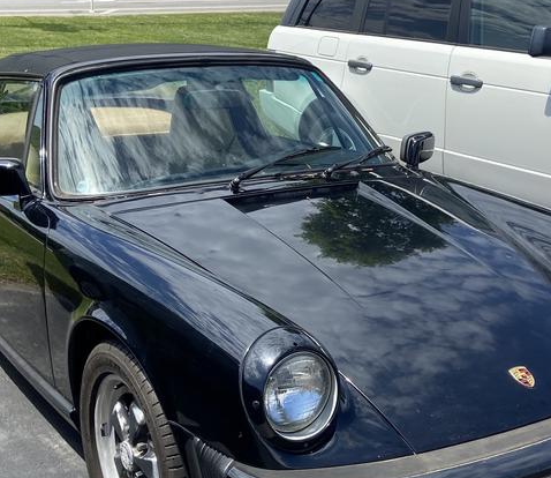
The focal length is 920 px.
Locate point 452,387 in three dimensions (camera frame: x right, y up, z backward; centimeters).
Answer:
(48, -40, -246)

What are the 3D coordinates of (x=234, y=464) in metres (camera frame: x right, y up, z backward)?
(-0.10, -0.56, -2.27)

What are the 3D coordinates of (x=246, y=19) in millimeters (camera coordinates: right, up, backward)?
(-825, 6272, -26693)

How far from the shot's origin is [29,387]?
13.9ft

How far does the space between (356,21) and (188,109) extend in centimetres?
294

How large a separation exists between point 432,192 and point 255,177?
724 mm

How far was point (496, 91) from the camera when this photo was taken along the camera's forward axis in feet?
17.3

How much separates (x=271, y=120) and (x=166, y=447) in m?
1.74

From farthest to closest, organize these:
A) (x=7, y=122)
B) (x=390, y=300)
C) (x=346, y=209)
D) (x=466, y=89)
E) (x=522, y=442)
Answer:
(x=466, y=89)
(x=7, y=122)
(x=346, y=209)
(x=390, y=300)
(x=522, y=442)

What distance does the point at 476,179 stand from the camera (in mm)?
5434

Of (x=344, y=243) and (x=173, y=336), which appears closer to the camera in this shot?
(x=173, y=336)

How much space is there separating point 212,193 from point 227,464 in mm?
1345

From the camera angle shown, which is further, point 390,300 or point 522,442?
point 390,300

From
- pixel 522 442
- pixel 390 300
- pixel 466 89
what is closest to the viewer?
pixel 522 442

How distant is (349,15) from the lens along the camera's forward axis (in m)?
6.40

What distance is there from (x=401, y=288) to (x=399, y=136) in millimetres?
3233

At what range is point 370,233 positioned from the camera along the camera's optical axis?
3.17 meters

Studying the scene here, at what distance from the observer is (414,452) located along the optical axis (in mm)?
2275

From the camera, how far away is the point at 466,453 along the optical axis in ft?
7.49

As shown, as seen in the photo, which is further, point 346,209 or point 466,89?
point 466,89

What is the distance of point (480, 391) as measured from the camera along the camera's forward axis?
2.46m

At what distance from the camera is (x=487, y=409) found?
242 cm

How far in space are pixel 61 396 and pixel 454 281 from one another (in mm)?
1445
